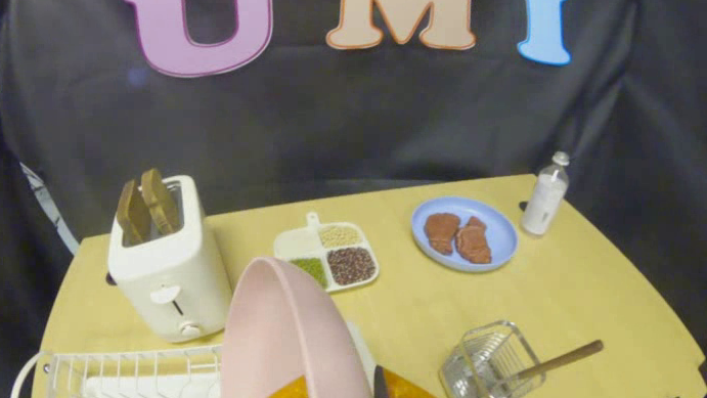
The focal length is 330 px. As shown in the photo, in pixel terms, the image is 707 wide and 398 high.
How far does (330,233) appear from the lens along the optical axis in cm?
59.0

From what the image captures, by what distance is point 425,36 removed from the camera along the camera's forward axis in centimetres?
67.1

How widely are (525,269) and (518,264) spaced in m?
0.018

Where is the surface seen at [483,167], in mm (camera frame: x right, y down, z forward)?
(361, -111, 890)

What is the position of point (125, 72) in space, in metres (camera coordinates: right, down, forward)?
(-0.454, -0.318, 0.516)

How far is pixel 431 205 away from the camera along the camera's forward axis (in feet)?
2.209

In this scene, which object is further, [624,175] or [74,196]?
[624,175]

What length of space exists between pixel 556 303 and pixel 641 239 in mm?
751

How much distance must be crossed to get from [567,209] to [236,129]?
2.720 feet

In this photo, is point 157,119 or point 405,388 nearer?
point 405,388

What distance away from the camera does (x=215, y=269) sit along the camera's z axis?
0.369m

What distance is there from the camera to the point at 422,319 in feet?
1.452

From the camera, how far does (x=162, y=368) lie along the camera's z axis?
0.331m

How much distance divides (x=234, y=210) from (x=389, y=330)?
544 millimetres

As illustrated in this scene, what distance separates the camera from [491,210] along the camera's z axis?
65.2cm

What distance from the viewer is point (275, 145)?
738mm

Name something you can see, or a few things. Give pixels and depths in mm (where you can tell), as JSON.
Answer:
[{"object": "pink plate", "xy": [291, 355]}, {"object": "spoon", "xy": [557, 362], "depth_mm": 242}, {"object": "wire basket", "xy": [485, 365]}, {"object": "toaster", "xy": [168, 268], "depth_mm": 303}]

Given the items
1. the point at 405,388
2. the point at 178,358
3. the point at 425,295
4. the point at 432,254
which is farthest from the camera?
the point at 432,254
